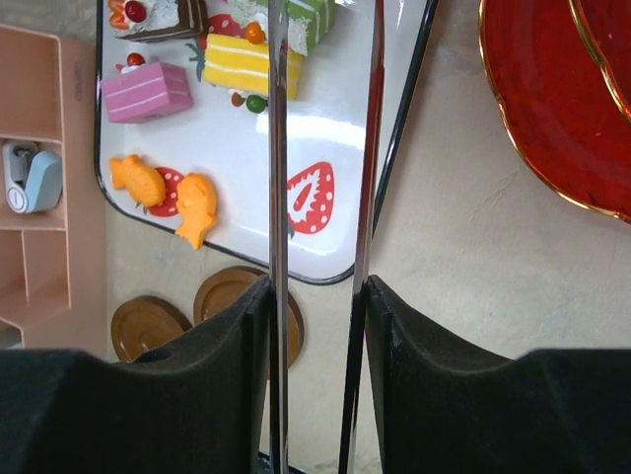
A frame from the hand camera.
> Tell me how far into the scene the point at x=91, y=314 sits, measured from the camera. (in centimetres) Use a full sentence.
Along the camera's viewing axis, the point at x=91, y=314 is 41 centimetres out.
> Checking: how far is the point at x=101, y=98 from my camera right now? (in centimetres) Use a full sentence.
The point at x=101, y=98 has a depth from the camera of 34 centimetres.
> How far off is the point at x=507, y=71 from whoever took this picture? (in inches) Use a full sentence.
From the lens, the point at x=507, y=71 is about 9 inches away.
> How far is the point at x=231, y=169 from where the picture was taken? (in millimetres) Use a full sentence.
The distance between the lens and the point at x=231, y=169 is 322 millimetres.
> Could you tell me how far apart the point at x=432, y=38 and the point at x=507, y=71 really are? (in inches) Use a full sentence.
The distance of the point at x=432, y=38 from the point at x=507, y=71 is about 2 inches.
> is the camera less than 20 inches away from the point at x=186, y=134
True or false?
True
